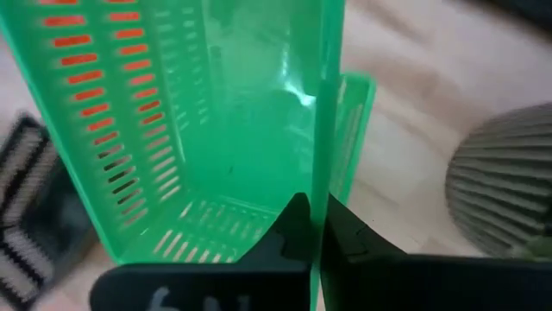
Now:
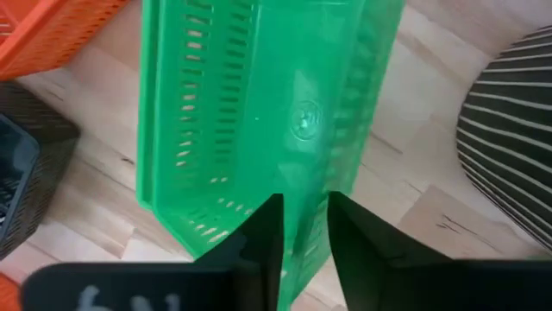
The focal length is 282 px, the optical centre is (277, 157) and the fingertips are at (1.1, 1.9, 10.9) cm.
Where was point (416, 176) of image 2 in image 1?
[414, 229]
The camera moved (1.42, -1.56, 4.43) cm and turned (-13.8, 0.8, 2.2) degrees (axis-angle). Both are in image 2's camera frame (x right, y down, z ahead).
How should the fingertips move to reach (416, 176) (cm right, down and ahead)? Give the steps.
Same point in image 1: (414, 229)
Lens distortion: small
Corrected for the turn = (414, 229) rotated by (13.8, -0.8, -2.2) degrees = (407, 154)
Shift in y = 154 − 176 = -22 px
Pixels from centre = 154 − 157 = -3 px
Depth = (focal length × move down − pixels from centre × move ahead) ÷ shift = (282 × (-1.56) − (-3) × 4.43) ÷ (-22) = (-439.92 − (-13.29)) ÷ (-22) = -426.63 ÷ (-22) = 19.4 cm
Right of the camera = (x − centre x) × depth ÷ focal length = (416 − 277) × 19.4 ÷ 282 = 9.6 cm
Down from the camera = (y − centre y) × depth ÷ focal length = (176 − 157) × 19.4 ÷ 282 = 1.3 cm
Offset = (right, down, depth) − fingertips = (9.6, 1.3, 19.4) − (1.1, 1.9, 10.9) = (8.5, -0.6, 8.5) cm
Between the fingers? no
